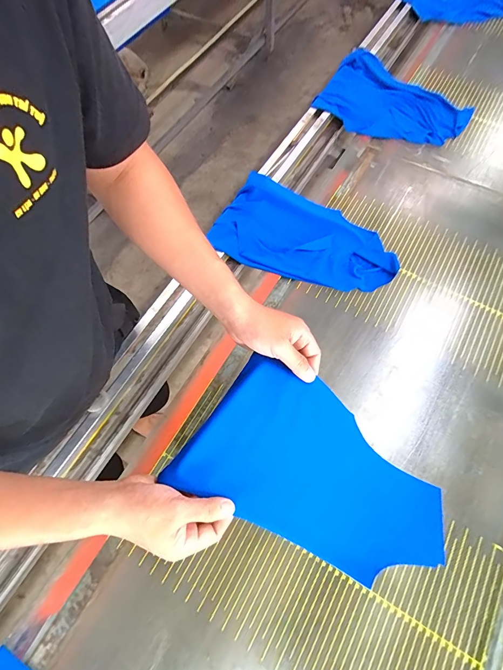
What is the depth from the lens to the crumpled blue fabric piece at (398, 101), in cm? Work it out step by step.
Edges: (335, 72), (456, 138)
True size parallel to the image plane ~ 33.1 cm
Size in pixels = sqrt((456 - 335)**2 + (138 - 72)**2) = 138 px
Focal length ~ 350 px
Distance = focal length * true size / size in pixels = 350 * 33.1 / 138 = 83.9 cm
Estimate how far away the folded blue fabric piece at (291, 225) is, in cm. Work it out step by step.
Edges: (228, 205), (390, 282)
True size parallel to the image plane ~ 35.1 cm
Size in pixels = sqrt((390 - 228)**2 + (282 - 205)**2) = 179 px
Distance = focal length * true size / size in pixels = 350 * 35.1 / 179 = 68.6 cm
